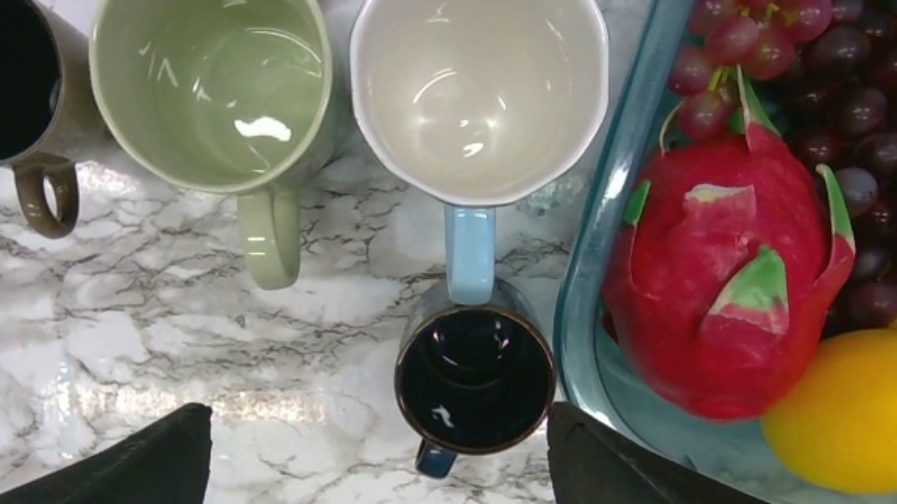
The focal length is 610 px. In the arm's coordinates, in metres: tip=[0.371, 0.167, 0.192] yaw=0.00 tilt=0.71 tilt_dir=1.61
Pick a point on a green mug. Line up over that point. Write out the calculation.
Green mug: at (219, 91)
Going straight down, the gripper lands at: (395, 343)
Gap right in the picture ~ -0.085 m
Gap up in the picture ~ 0.114 m
Picture right, in the arm's axes = (cos(yaw), sin(yaw)) = (cos(0.00), sin(0.00)) = (1.000, 0.000)
Picture up, in the arm's axes = (-sin(yaw), cos(yaw)) = (0.000, 1.000)
Move = gap right * picture right + gap up * picture up = -0.085 * (1.000, 0.000) + 0.114 * (0.000, 1.000) = (-0.085, 0.114) m
New position = tip + move = (0.371, 0.167) + (-0.085, 0.114) = (0.286, 0.281) m
Length of the move = sqrt((-0.085)**2 + 0.114**2) = 0.142 m
Lined up to begin with (within 0.02 m)? 0.142 >= 0.02, so no
